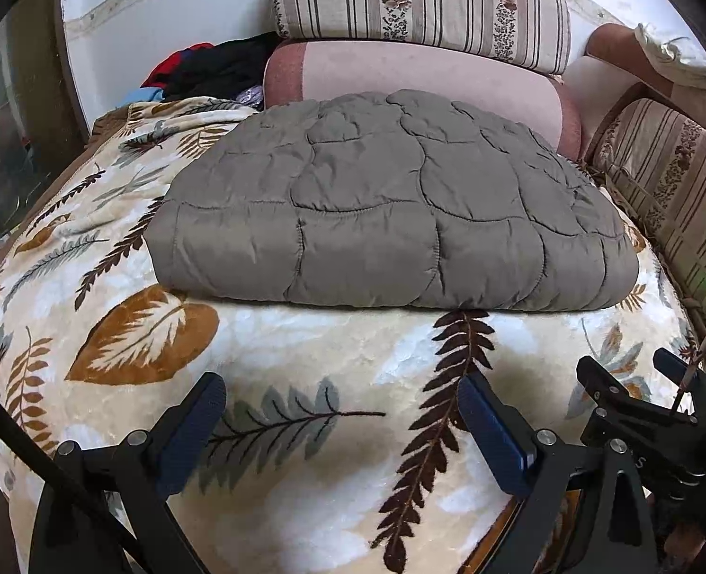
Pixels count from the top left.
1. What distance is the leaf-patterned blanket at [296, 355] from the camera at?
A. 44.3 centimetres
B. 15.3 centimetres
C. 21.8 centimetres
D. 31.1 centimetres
C. 21.8 centimetres
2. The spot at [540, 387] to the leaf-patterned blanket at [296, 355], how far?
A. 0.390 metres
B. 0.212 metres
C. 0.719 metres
B. 0.212 metres
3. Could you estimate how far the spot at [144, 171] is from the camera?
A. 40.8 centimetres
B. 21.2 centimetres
A. 40.8 centimetres
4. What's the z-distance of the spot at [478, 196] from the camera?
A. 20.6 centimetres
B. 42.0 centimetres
A. 20.6 centimetres
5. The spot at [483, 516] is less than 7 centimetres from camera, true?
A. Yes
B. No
B. No
